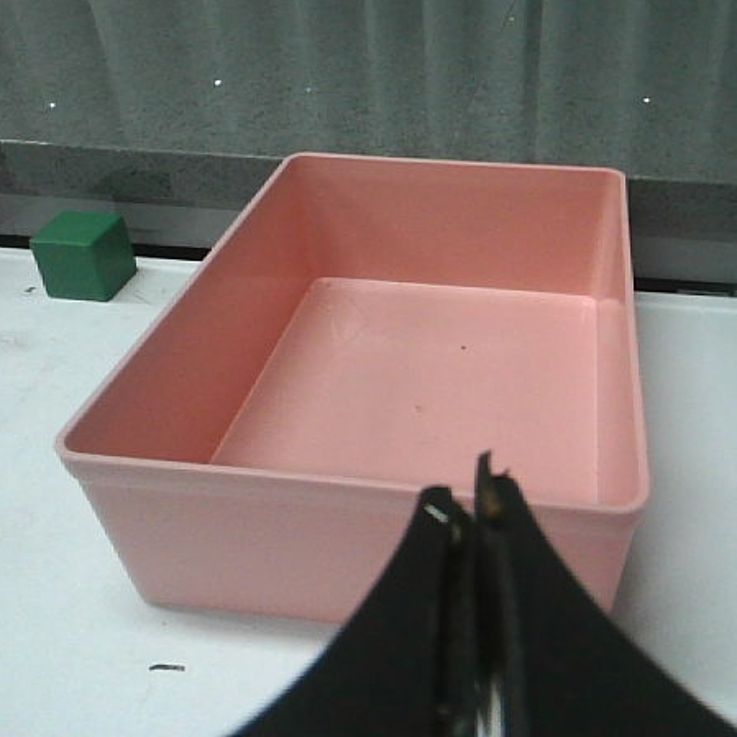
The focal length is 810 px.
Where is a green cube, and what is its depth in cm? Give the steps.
Pixel: (84, 251)
Endpoints: (82, 212), (82, 297)
Apparent size = 297 - 212 = 85 px
True size ≈ 6.4 cm
Distance = focal length · true size / apparent size = 810 · 6.4 / 85 = 61.0 cm
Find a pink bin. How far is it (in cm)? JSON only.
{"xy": [398, 319], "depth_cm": 57.4}
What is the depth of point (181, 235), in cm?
64.6
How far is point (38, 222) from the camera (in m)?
0.659
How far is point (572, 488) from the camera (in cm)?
44.1
